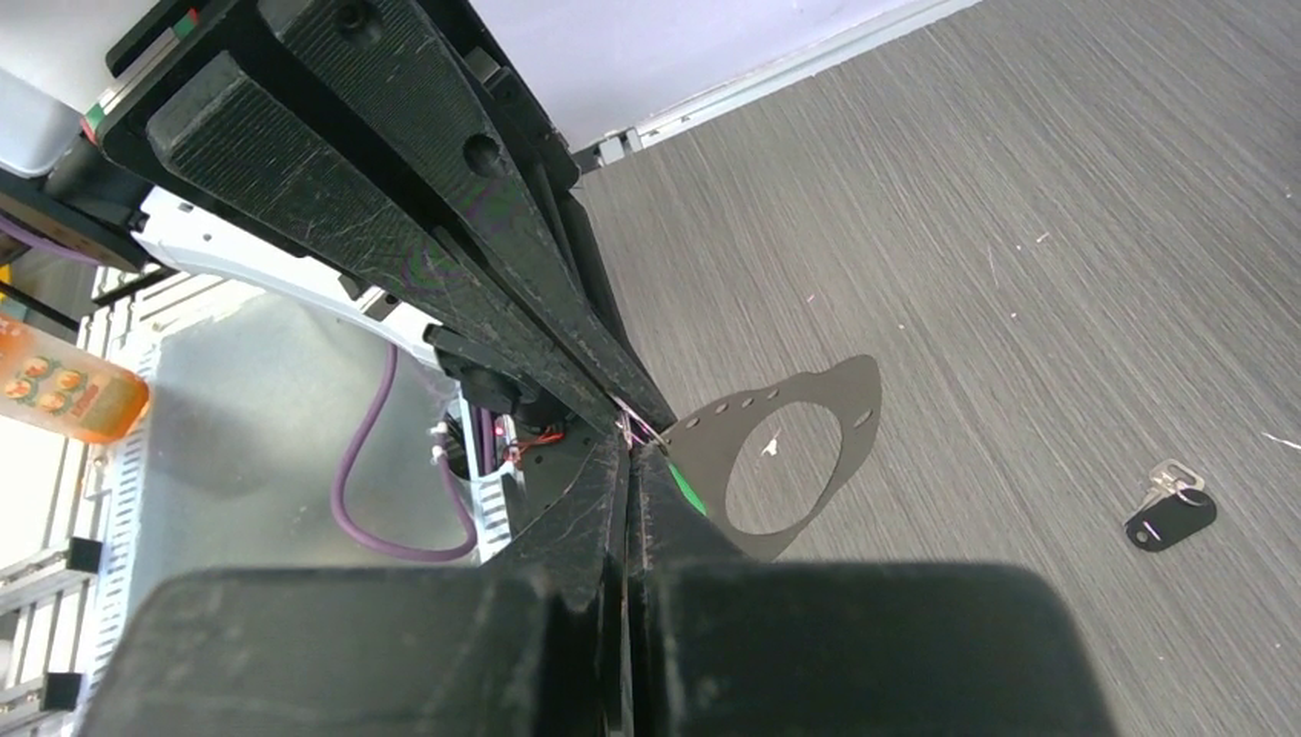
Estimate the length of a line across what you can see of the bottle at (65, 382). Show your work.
Actual span ≈ 7.7 cm
Edge pixels: (50, 430), (77, 349)
Apparent span = √((77 − 50)² + (430 − 349)²) = 85 px
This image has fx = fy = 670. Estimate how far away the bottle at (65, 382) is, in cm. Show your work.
Distance = focal length × actual span / apparent span = 670 × 7.7 / 85 = 60.7 cm
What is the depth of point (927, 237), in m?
0.498
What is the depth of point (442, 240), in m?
0.142
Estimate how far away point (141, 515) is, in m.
0.611
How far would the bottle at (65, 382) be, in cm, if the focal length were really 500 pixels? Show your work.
Distance = focal length × actual span / apparent span = 500 × 7.7 / 85 = 45.3 cm
